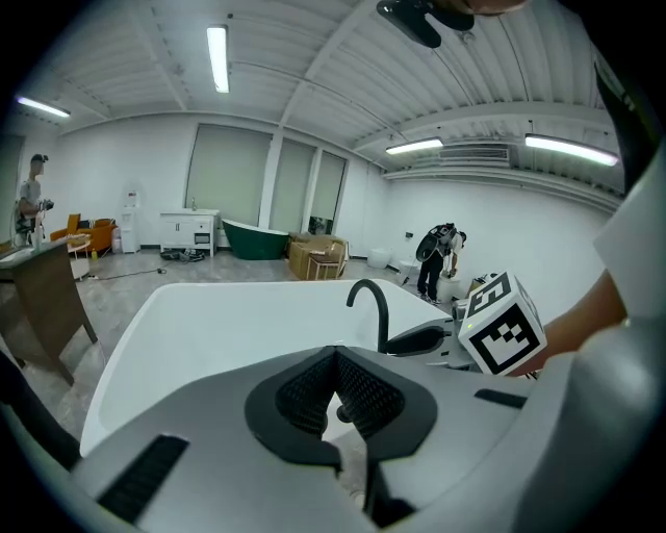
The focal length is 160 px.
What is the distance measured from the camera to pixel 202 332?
2.013ft

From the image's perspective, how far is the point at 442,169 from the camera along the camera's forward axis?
2.54 meters

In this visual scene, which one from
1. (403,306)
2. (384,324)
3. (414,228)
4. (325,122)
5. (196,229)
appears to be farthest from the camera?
(414,228)

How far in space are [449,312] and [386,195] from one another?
366.7cm

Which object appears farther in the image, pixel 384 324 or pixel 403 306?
pixel 403 306

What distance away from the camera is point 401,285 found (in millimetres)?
3202

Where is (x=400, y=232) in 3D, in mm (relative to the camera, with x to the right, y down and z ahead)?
(1836, -969, 4089)

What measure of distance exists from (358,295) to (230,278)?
71.18 inches

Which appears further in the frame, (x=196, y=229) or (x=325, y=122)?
(x=325, y=122)

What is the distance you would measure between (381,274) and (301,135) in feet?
12.12

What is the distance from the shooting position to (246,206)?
2986mm

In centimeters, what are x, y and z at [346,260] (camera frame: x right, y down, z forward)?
(22.2, -12.3, 277.4)

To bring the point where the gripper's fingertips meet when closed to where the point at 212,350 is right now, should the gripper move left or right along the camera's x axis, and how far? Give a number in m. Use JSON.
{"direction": "left", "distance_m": 0.633}

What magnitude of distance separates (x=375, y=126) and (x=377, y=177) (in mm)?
1777

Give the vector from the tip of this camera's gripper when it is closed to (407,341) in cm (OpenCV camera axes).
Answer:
(11.0, 6.5, 11.3)

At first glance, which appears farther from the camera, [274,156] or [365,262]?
[365,262]

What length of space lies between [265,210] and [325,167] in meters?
1.79

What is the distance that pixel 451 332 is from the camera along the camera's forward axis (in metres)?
0.16

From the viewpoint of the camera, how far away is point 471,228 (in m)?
2.59

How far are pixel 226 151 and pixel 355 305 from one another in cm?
371.0

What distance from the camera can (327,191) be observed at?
12.237ft

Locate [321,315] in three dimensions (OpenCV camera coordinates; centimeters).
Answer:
(-8.2, 31.8, 100.7)

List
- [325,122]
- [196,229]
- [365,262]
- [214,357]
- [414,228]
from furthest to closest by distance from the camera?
[365,262] → [414,228] → [325,122] → [196,229] → [214,357]

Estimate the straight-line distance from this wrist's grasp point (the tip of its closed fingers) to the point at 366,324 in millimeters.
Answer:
1206

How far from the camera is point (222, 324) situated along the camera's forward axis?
0.68 m

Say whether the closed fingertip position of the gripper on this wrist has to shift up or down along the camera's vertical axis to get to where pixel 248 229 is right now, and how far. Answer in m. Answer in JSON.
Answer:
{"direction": "up", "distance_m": 0.708}

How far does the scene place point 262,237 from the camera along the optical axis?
267.5 cm
